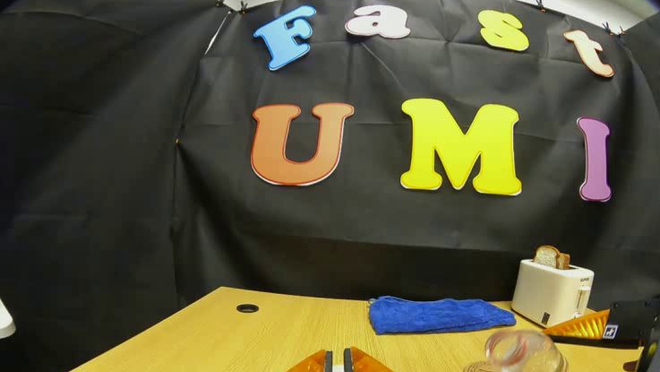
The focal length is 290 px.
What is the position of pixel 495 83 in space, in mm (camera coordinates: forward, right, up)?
(707, 488, 378)

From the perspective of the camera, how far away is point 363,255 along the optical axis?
0.669 m

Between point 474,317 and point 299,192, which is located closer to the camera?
point 474,317

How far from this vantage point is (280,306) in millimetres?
579

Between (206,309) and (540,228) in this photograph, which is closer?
(206,309)

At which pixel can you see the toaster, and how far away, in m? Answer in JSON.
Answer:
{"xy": [552, 291], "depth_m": 0.429}

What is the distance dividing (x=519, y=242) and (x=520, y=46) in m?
0.762

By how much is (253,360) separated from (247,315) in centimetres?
18.2

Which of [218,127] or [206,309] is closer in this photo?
[206,309]

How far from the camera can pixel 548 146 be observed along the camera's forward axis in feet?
2.082

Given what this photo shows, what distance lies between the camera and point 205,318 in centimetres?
45.5

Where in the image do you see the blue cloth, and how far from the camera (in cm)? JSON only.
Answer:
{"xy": [438, 315], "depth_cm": 51.2}

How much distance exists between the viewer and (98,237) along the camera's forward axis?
0.505 m

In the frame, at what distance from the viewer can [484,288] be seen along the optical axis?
61.8 centimetres

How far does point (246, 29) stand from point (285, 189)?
82.0 cm

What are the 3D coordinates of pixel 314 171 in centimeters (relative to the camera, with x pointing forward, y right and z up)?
(75.0, -4.0, 4.4)

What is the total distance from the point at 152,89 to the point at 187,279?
64.7 centimetres

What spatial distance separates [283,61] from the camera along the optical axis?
0.898 m

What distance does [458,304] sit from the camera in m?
0.570
